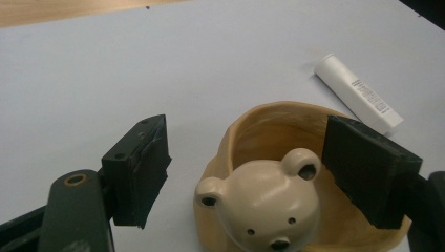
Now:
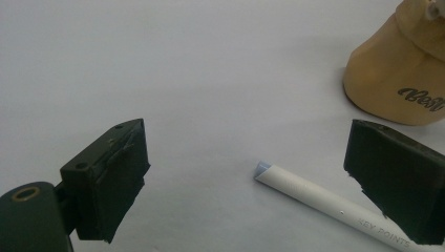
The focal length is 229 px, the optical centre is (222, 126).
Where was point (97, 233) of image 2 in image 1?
on the gripper
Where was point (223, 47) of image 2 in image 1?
[23, 193]
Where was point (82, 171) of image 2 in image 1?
on the gripper
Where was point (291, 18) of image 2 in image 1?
[146, 102]
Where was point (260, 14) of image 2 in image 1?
[101, 106]
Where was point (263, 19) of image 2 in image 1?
[105, 115]
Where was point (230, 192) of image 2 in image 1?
out of view
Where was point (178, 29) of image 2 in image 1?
out of view
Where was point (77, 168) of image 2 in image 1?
on the gripper
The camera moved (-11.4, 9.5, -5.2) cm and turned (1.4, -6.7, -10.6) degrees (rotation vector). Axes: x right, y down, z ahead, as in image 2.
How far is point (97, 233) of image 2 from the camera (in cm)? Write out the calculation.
In image 1: it moves with the camera, so can't triangulate
Depth by eye ≈ 6.1 cm
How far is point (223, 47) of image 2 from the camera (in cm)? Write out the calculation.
In image 1: (23, 193)
Lens distortion: small
With the camera's turn undone = (23, 193) rotated by (-1.4, 6.7, 10.6) degrees = (57, 160)
Parallax in x = 57 - 223 = -166 px
Pixels from centre = 57 - 222 = -165 px
Depth = (focal length × move right - pixels from centre × move ahead) / parallax = (229 × (-11.4) - (-165) × (-5.2)) / (-166) = (-2610.6 - 858) / (-166) = -3468.6 / (-166) = 20.9 cm
